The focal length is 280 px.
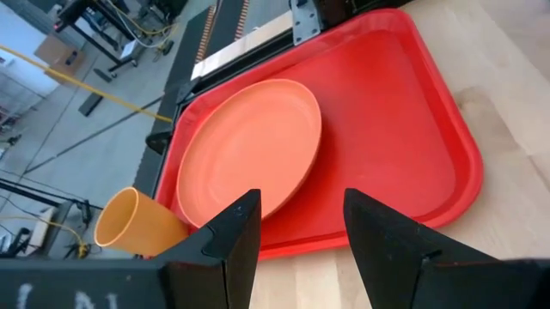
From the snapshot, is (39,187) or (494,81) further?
(39,187)

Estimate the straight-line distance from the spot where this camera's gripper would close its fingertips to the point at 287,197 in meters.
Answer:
0.207

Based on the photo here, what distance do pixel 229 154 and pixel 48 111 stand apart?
6.566m

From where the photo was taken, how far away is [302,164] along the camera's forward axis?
1.174 ft

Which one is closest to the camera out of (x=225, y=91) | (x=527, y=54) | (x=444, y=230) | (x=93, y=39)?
(x=444, y=230)

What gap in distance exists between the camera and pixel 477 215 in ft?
0.790

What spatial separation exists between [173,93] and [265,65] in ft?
8.734

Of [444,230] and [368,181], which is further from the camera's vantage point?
[368,181]

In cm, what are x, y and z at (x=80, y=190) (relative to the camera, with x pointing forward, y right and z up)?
(287.6, -205.4, -34.2)

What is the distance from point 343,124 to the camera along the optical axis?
36.9 cm

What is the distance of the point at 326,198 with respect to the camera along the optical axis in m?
0.324

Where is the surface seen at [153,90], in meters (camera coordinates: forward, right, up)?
(3.261, -1.458, 0.786)

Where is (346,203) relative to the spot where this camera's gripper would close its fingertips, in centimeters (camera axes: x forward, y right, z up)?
(-0.6, 1.6, 0.2)

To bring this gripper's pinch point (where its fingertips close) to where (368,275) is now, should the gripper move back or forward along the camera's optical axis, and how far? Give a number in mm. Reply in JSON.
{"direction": "back", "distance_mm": 25}

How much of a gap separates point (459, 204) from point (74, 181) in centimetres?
375.2

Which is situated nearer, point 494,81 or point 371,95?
point 494,81

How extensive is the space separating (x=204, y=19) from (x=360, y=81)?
3.797m

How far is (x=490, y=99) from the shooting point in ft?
0.939

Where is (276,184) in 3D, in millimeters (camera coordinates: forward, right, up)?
(368, -1, -36)

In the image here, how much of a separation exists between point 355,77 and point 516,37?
0.181 m

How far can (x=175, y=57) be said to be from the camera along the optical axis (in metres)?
3.427

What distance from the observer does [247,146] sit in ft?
1.439

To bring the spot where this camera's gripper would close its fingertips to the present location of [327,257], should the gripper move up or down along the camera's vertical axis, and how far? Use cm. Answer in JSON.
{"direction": "down", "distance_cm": 8.7}

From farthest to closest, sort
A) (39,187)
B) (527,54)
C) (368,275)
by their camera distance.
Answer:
1. (39,187)
2. (527,54)
3. (368,275)

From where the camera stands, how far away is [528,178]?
236 mm

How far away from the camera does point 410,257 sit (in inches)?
2.46

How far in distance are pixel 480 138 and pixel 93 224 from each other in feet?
9.429
